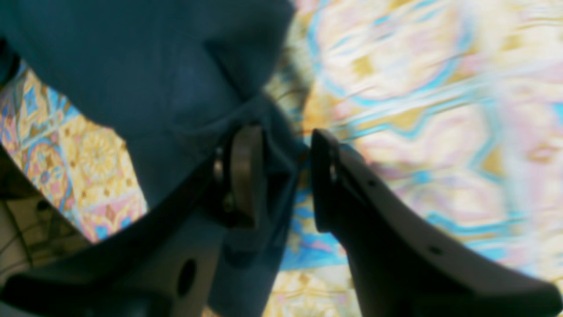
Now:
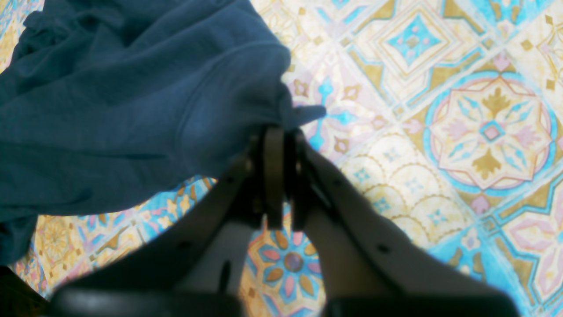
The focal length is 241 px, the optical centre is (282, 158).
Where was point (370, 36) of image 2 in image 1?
out of view
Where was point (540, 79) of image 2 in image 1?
out of view
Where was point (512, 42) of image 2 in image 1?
out of view
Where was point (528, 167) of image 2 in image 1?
out of view
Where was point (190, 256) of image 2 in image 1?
on the gripper
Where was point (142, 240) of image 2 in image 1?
hidden
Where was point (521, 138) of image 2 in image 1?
out of view
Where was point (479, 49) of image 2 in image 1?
out of view
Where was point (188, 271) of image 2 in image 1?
on the gripper
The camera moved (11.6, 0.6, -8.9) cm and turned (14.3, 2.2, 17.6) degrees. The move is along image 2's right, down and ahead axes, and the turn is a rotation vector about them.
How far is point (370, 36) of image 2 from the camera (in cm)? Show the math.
In image 1: out of view, so can't triangulate
Depth: about 20.0 cm
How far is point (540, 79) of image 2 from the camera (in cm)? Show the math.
In image 1: out of view, so can't triangulate
Depth: about 16.6 cm
